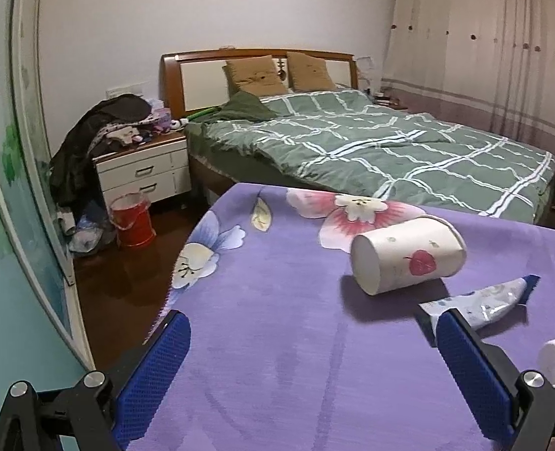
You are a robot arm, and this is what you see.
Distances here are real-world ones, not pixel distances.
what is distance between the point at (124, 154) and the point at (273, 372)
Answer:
~5.5 ft
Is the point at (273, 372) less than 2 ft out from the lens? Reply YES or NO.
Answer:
YES
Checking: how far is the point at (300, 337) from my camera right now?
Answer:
~0.7 ft
